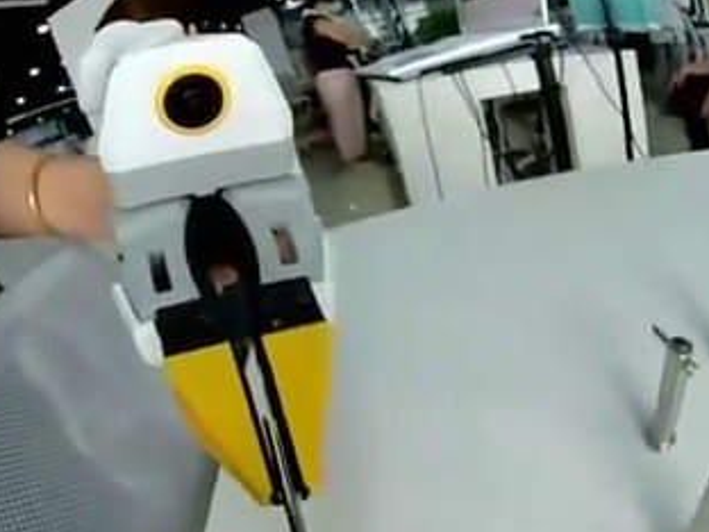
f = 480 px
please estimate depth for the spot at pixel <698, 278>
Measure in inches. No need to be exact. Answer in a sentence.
The depth of the spot at pixel <698, 278> is 12 in.
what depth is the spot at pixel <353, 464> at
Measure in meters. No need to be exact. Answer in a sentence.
The spot at pixel <353, 464> sits 0.25 m from the camera.
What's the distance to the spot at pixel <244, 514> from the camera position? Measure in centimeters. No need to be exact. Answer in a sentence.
The estimated depth of the spot at pixel <244, 514> from the camera is 23 cm.
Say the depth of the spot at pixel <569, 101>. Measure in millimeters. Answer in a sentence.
Measured from the camera, the spot at pixel <569, 101> is 1884 mm away.
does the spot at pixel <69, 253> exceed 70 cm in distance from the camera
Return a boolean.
false
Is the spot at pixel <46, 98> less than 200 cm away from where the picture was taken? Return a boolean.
false
